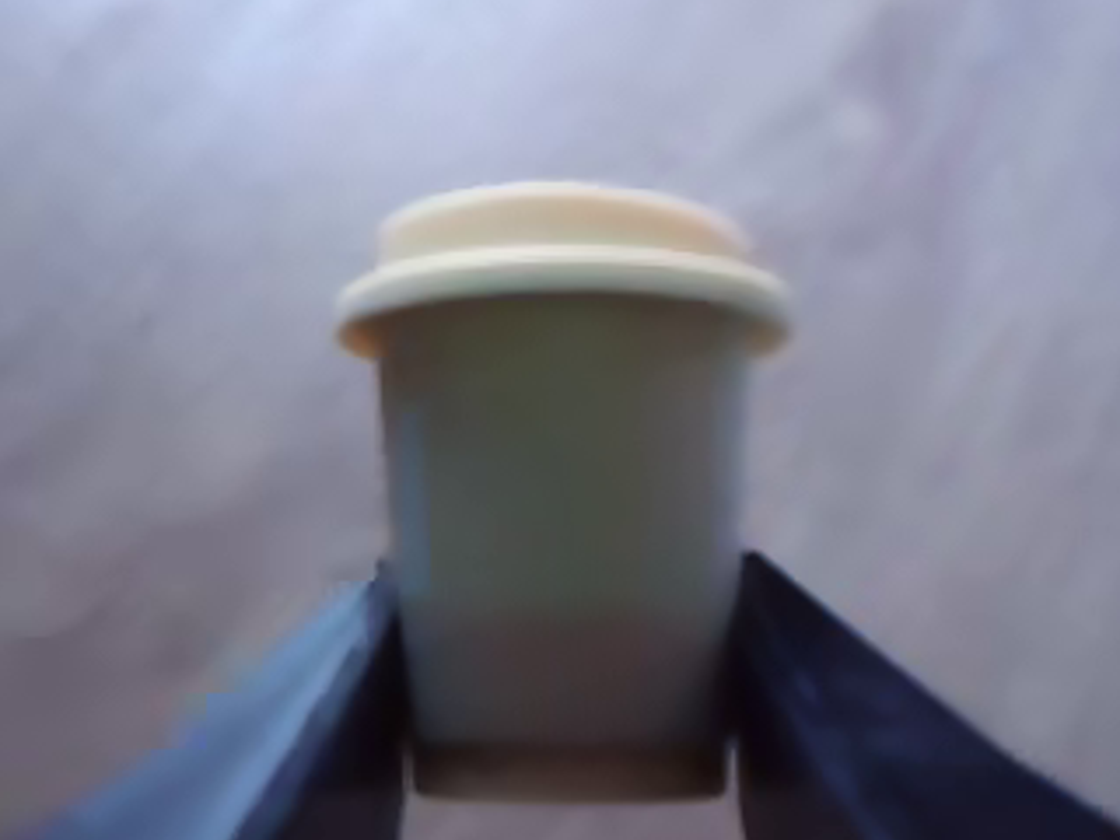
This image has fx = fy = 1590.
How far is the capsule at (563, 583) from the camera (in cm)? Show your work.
Physical size: about 4.4 cm
Endpoints: (563, 183), (563, 799)
Apparent size = 799 - 183 = 616 px
Depth = focal length * physical size / apparent size = 1590 * 4.4 / 616 = 11.4 cm
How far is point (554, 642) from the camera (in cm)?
11.4
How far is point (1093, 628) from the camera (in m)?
0.23
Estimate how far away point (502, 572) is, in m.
0.12
